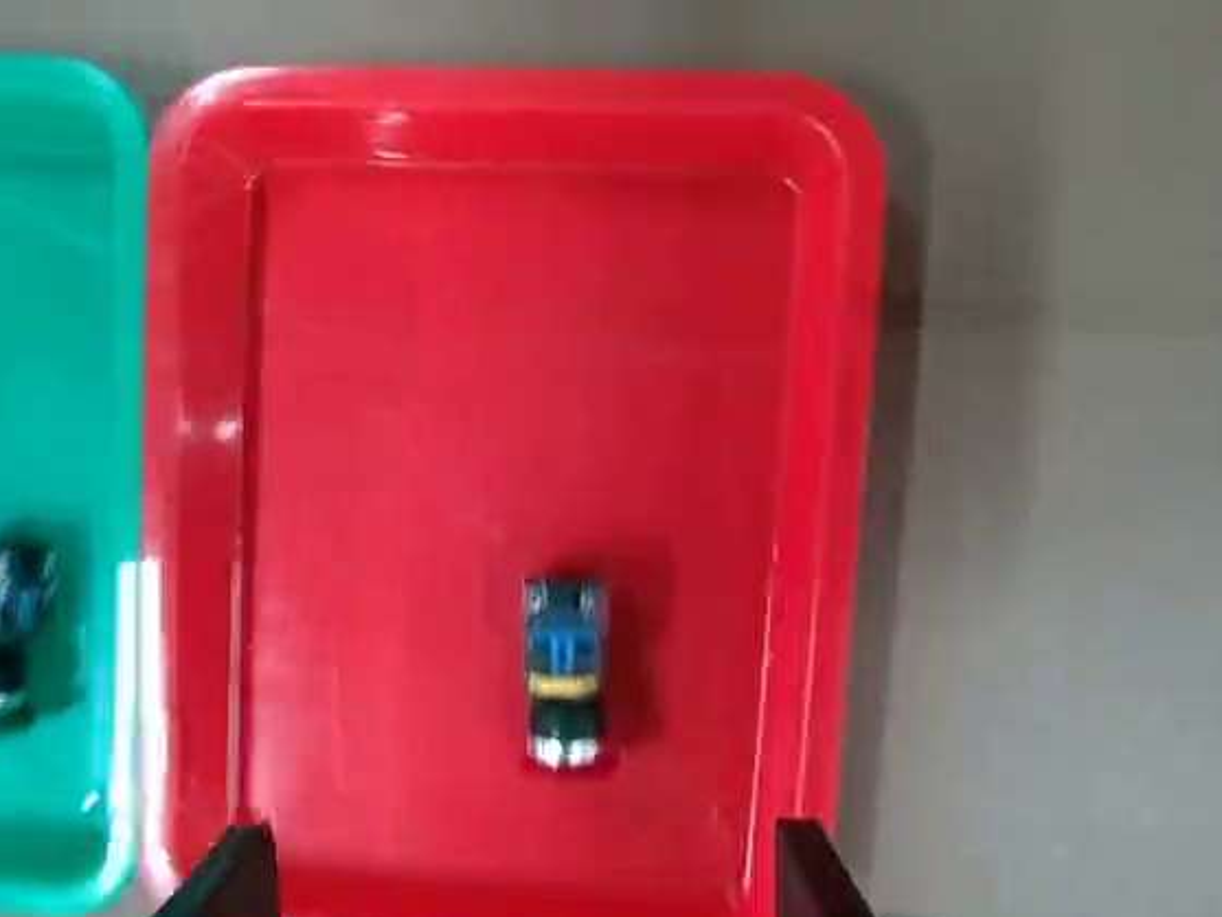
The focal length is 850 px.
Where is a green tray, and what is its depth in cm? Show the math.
Pixel: (9, 159)
Endpoints: (10, 58), (10, 909)
Apparent size = 909 - 58 = 851 px
Real size ~ 33.0 cm
Depth = focal length * real size / apparent size = 850 * 33.0 / 851 = 33.0 cm
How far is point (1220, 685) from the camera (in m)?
0.318
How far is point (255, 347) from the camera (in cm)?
34.1
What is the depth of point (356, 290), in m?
0.336
